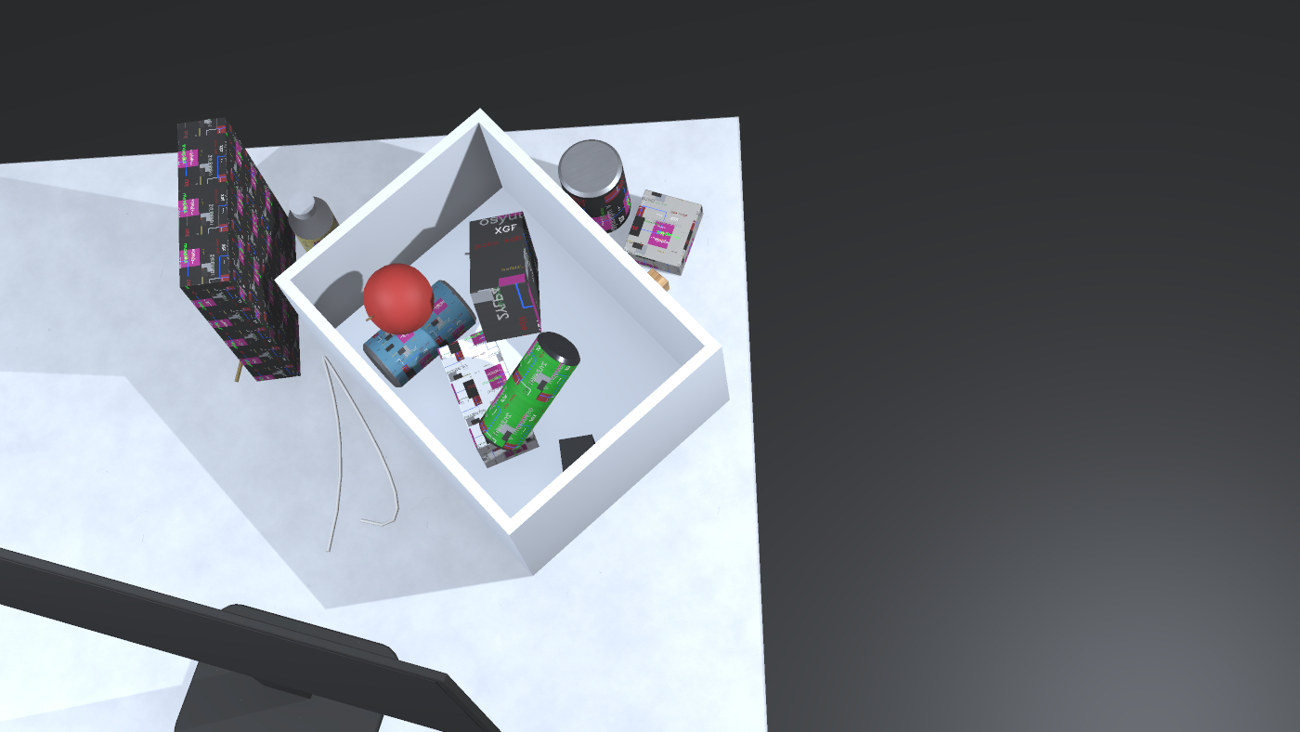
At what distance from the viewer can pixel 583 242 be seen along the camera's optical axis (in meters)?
2.150

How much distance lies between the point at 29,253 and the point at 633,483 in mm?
806

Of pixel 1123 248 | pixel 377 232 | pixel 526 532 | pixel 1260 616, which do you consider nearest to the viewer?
pixel 526 532

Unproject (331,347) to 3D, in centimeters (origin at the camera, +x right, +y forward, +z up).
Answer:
(-35.5, 212.9, 2.0)

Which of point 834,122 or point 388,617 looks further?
point 834,122

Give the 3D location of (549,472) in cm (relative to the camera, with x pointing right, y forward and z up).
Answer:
(-11.4, 216.7, -12.1)

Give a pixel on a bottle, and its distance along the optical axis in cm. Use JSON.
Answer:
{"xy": [310, 218], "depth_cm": 219.7}

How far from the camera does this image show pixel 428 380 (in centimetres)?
221.9

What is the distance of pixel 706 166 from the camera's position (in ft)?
7.504

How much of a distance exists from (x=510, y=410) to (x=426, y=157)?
30.9cm

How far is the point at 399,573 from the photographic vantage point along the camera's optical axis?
7.032 feet

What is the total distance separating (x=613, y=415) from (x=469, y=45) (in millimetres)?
1126

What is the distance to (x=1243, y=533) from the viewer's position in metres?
2.722

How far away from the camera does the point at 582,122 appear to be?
9.999 feet

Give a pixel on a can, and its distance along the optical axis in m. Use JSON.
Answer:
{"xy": [423, 341], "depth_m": 2.174}

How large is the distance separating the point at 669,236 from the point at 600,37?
0.955 m

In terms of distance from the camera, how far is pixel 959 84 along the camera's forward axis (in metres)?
3.011

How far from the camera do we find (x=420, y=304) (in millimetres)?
2116

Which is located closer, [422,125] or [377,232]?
[377,232]
